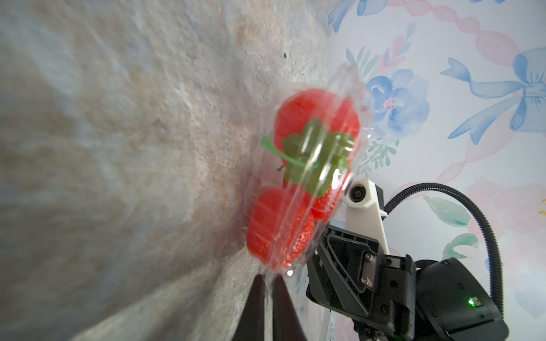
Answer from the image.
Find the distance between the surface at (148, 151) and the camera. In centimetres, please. Maybe 6.4 cm.
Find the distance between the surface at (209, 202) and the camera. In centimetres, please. Maybe 9.1 cm.
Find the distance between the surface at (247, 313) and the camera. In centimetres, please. Maybe 6.8 cm.
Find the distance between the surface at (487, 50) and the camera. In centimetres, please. Maybe 38.3 cm.
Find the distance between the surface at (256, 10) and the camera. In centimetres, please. Maybe 12.9 cm.
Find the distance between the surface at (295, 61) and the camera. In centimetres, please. Maybe 21.3 cm.
